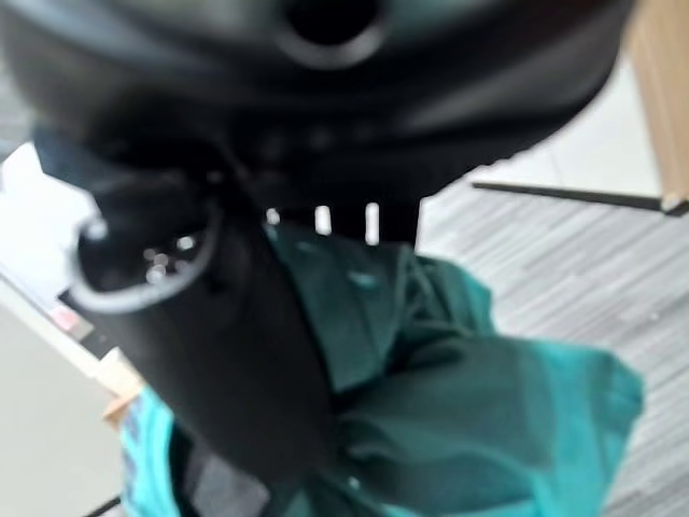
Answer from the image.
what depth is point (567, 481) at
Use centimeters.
7.8 cm
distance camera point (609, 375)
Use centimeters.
8.4 cm
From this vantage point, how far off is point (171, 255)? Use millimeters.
57 mm
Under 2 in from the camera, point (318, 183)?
no
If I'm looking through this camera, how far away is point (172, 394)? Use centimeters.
6.1 cm
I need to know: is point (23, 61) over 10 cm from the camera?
no
